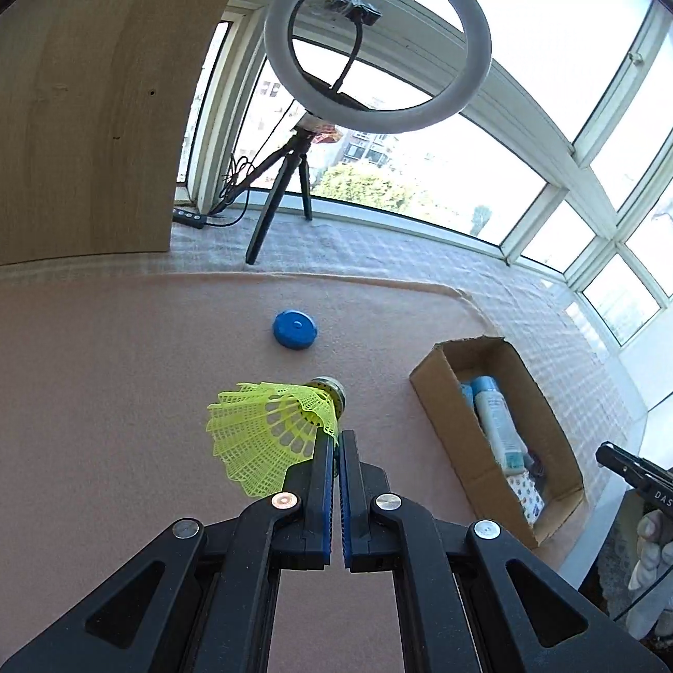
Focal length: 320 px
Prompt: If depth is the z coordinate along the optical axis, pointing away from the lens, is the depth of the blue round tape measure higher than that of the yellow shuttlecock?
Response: Yes

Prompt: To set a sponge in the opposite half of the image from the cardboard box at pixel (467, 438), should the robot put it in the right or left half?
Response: Left

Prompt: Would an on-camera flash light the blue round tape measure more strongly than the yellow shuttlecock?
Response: No

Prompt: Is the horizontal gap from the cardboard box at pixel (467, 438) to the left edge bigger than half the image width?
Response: Yes

